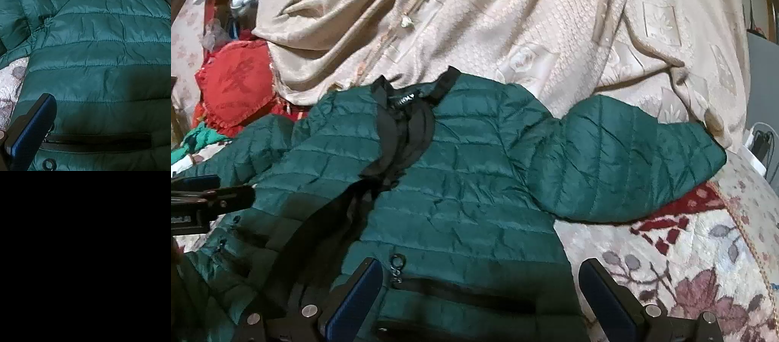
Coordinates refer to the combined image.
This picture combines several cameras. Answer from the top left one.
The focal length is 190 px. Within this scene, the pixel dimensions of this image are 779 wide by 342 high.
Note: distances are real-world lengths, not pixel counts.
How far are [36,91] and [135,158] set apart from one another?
0.128 meters

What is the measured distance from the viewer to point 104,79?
0.210m

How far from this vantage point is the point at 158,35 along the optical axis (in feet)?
0.794

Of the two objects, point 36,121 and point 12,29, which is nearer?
point 36,121

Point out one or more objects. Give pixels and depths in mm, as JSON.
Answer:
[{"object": "dark green quilted jacket", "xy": [112, 41], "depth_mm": 245}]

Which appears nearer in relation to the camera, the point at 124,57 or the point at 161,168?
the point at 161,168

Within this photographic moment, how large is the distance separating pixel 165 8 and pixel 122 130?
20.7 cm

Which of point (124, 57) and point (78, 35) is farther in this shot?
point (78, 35)

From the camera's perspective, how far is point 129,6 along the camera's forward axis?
268 millimetres

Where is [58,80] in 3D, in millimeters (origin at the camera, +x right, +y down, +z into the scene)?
(-31, -5, 218)

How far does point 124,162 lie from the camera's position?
0.158m

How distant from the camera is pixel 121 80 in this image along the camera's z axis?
0.672ft

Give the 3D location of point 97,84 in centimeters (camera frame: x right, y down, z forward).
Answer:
(1.3, -0.1, 20.7)

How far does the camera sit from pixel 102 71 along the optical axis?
0.216m

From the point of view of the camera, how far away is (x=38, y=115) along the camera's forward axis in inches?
3.92

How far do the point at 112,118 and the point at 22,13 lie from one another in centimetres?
19.9

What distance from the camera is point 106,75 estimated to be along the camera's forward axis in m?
0.212
